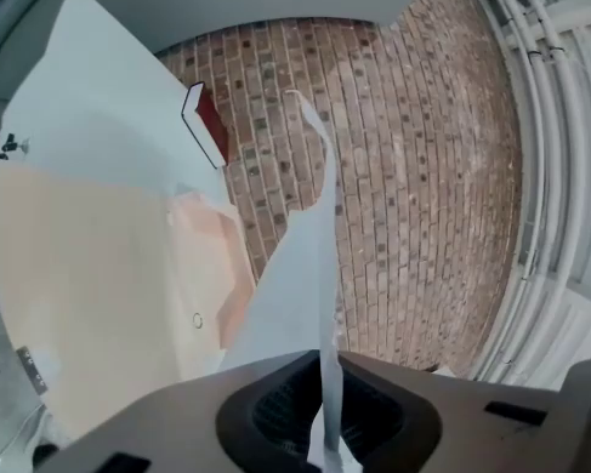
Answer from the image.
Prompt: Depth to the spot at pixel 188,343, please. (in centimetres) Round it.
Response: Approximately 27 centimetres.

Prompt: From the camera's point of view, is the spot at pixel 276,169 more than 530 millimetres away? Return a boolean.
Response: True

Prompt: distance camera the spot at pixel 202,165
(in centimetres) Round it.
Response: Approximately 52 centimetres.

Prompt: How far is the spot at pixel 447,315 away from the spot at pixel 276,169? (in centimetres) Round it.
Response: My estimate is 140 centimetres.

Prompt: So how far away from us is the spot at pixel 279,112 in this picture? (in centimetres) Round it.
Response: The depth is 67 centimetres.

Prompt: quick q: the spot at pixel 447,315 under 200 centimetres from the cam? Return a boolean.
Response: True

